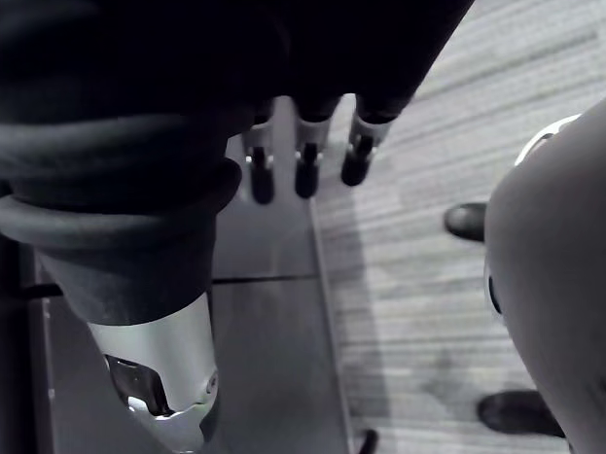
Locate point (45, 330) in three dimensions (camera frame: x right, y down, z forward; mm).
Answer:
(-114, 46, 125)

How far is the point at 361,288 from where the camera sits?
58.8 cm

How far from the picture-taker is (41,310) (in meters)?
0.125

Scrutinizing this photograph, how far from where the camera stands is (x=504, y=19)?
504 millimetres

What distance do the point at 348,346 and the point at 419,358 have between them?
0.441ft

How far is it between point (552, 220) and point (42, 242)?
17.5 cm

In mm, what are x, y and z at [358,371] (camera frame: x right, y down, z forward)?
(111, 290, 581)

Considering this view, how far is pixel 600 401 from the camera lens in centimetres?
11.3

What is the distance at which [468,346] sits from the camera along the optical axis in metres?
0.496

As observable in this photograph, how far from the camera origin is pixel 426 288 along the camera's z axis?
0.531 m

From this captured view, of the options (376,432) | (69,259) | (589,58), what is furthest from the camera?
(376,432)

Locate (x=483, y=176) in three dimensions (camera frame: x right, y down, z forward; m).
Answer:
(0.304, -0.085, 0.504)

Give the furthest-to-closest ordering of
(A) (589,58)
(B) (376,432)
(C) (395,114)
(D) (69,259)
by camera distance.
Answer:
(B) (376,432), (A) (589,58), (C) (395,114), (D) (69,259)

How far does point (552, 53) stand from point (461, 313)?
0.440m

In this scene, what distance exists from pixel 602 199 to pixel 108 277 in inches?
6.40

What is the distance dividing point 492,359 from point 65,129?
1.982ft

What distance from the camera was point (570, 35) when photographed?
461 mm

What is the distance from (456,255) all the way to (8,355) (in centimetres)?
55.5

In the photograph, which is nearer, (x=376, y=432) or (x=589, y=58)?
(x=589, y=58)

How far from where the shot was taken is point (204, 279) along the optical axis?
65mm

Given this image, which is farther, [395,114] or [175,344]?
[395,114]

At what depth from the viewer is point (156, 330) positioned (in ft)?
0.194

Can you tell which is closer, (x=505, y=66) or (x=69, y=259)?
(x=69, y=259)
